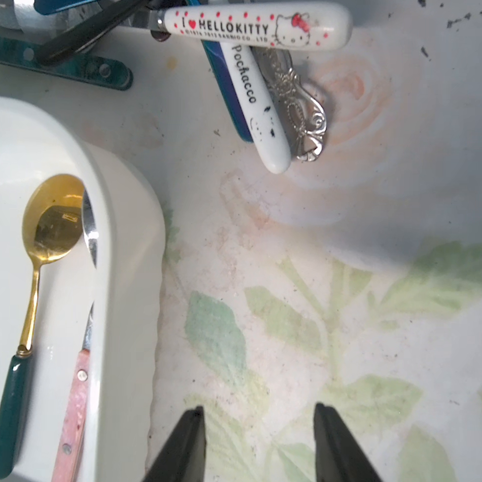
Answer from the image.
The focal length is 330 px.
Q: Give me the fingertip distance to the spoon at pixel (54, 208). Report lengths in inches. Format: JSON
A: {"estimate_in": 6.2}
